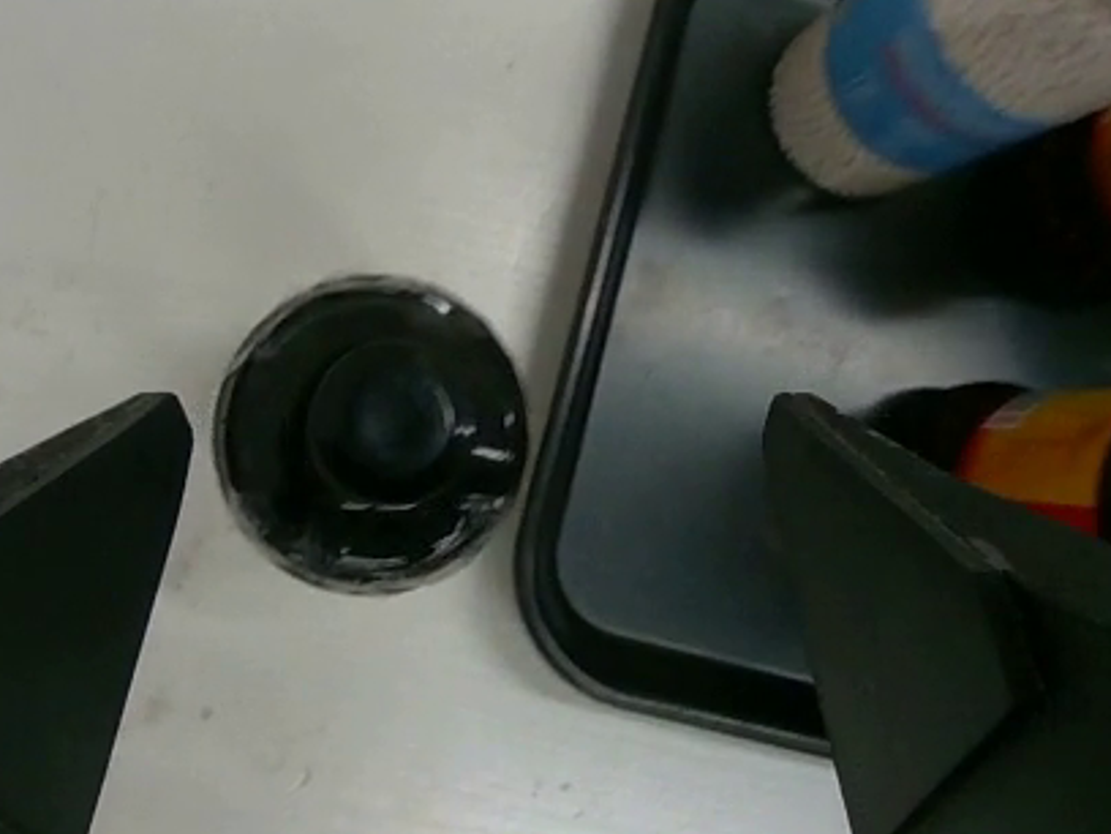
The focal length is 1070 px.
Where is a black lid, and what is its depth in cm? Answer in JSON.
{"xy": [371, 407], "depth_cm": 16.1}
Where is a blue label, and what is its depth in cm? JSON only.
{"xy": [910, 107], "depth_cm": 26.6}
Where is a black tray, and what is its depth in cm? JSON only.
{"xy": [739, 287], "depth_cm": 32.3}
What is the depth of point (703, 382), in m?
0.317
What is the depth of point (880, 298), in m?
0.332
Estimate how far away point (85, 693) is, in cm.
11.6
